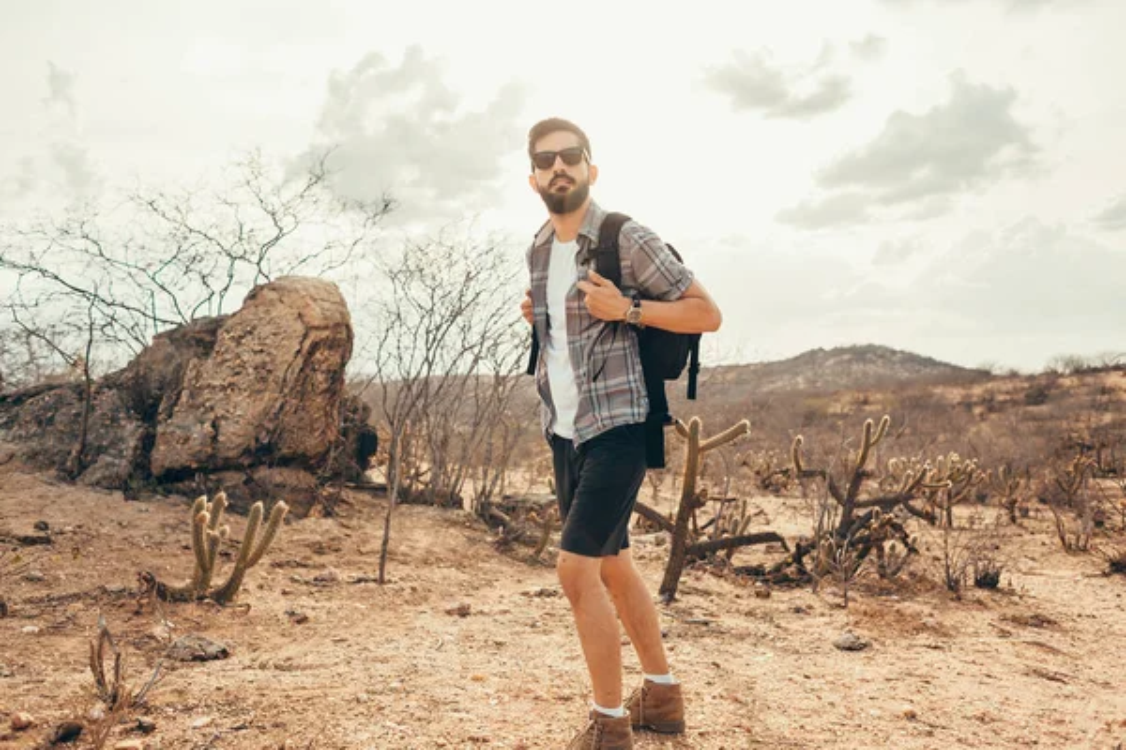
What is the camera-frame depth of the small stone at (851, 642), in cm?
450.4
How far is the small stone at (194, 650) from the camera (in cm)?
389.5
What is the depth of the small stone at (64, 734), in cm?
279.3
